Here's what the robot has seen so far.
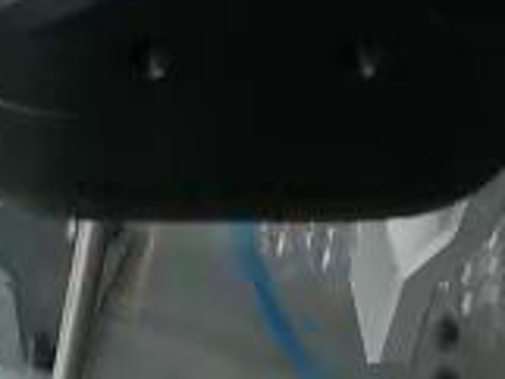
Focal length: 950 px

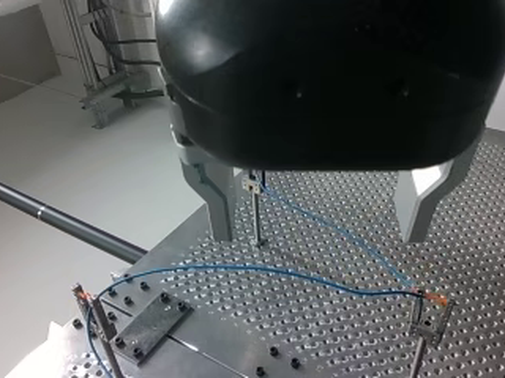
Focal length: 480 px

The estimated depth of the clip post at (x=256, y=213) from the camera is 69.5 centimeters.
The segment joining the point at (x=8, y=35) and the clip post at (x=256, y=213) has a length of 249.2 centimeters.
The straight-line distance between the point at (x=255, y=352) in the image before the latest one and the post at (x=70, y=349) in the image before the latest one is 11.3 centimeters.
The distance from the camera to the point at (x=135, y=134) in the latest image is 239.5 centimeters.
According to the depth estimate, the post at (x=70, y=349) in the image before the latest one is 25.4 centimeters from the camera.
